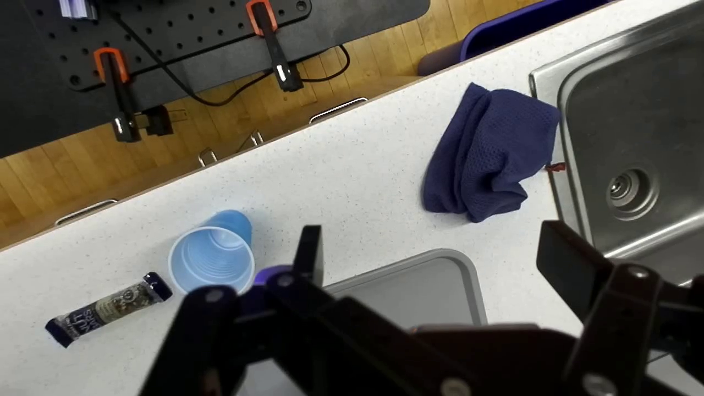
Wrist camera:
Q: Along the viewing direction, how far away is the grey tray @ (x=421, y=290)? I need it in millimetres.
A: 626 millimeters
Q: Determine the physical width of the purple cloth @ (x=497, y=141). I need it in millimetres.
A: 128 millimeters
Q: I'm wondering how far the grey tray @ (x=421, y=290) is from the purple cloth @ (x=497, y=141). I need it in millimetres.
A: 263 millimeters
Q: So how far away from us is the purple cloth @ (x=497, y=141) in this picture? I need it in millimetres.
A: 496 millimeters
